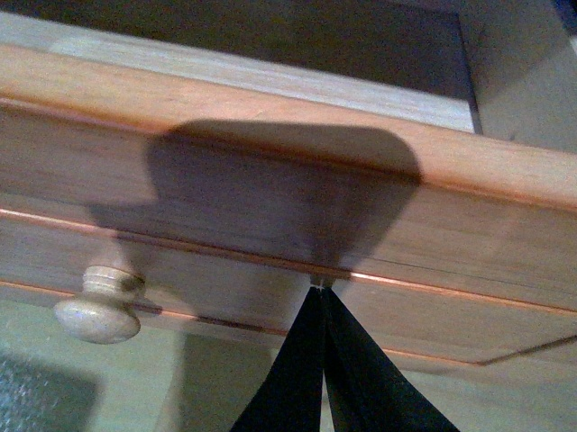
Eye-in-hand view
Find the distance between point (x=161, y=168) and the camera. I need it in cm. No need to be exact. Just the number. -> 6
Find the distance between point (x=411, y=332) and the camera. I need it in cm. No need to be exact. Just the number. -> 12
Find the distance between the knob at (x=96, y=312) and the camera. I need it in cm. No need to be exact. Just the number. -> 10
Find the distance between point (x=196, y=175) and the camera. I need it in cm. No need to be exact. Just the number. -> 6
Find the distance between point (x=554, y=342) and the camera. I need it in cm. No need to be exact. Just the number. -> 11
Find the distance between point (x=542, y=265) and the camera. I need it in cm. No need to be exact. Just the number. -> 7
